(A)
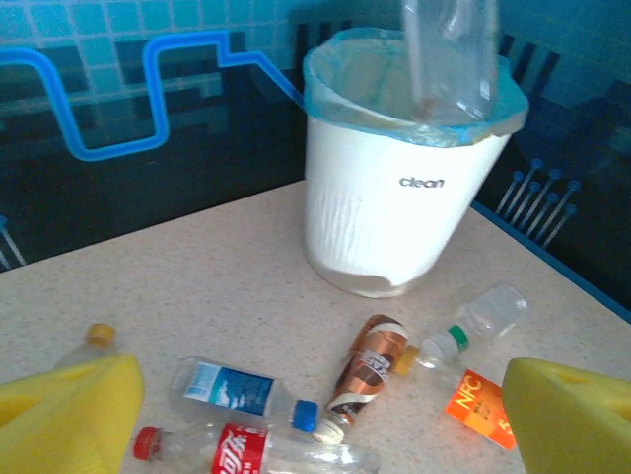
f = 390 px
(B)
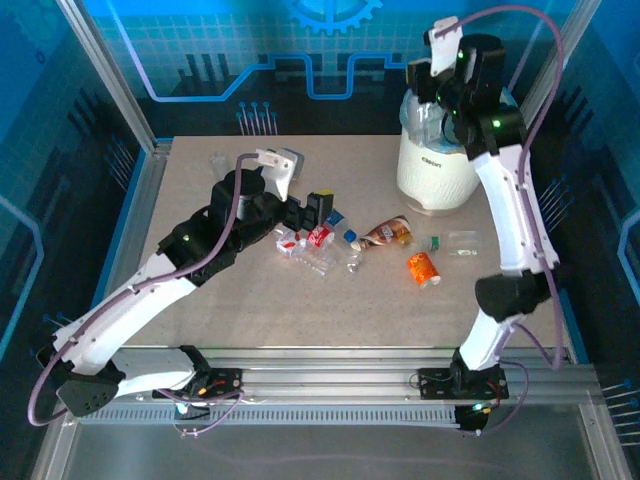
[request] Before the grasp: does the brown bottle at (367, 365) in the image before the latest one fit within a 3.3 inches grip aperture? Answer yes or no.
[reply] Yes
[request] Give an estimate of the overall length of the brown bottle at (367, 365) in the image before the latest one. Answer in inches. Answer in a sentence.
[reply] The longest side of the brown bottle at (367, 365) in the image before the latest one is approximately 6.5 inches.
